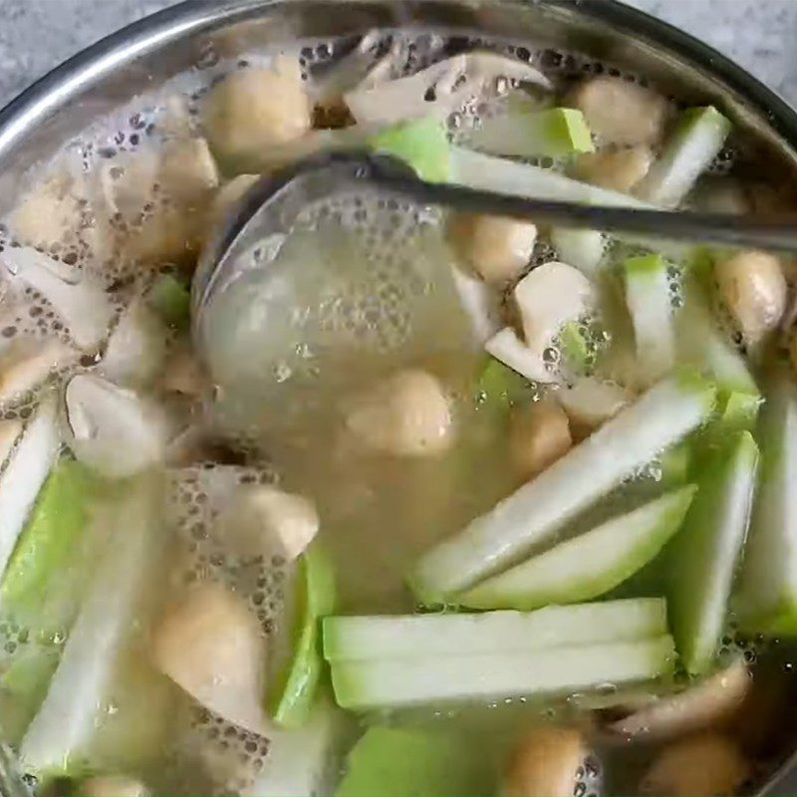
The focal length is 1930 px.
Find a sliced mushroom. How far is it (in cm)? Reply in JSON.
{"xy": [437, 88], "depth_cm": 43.8}
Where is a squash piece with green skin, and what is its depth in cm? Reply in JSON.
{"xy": [566, 487], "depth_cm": 40.0}
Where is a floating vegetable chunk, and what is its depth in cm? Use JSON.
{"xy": [496, 674], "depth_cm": 38.8}
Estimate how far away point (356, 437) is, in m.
0.414
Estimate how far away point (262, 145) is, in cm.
43.5
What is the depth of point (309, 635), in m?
0.391
